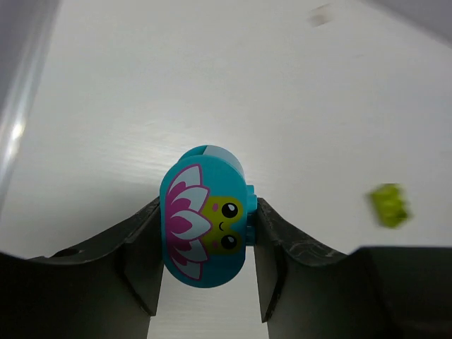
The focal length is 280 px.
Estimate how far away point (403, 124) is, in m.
0.37
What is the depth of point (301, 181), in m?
0.32
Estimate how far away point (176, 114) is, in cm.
27.4
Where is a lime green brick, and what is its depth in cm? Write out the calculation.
Location: (386, 198)
Opposite edges: (382, 185), (397, 226)
Span in the image = √((397 - 382)² + (226 - 185)²) = 44 px
Actual span ≈ 5.3 cm
Depth = focal length · actual span / span in the image = 280 · 5.3 / 44 = 33.7 cm
